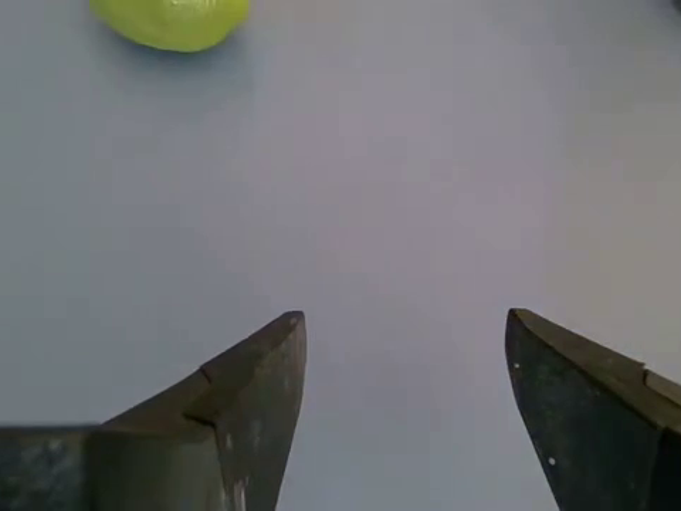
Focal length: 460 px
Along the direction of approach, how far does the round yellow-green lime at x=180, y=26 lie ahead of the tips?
About 3.5 inches along the axis.

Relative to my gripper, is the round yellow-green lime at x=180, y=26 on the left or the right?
Left, no doubt.

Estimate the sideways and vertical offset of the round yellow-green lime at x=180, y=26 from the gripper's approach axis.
It's 3.0 inches left and 3.0 inches up.

